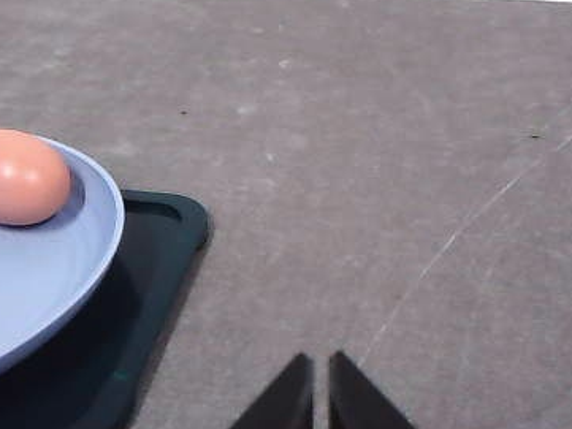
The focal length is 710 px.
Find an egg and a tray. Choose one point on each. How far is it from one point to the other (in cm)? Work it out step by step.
Egg: at (8, 176), depth ≈ 31.8 cm
Tray: at (114, 379), depth ≈ 26.5 cm
Difference across the image ≈ 9.9 cm
Depth difference = 31.8 − 26.5 = 5.3 cm
Straight-line distance = √(difference across the image² + depth difference²) = √(9.9² + 5.3²) = 11.2 cm
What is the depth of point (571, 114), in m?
0.49
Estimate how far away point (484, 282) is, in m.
0.33
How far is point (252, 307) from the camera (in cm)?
31.1
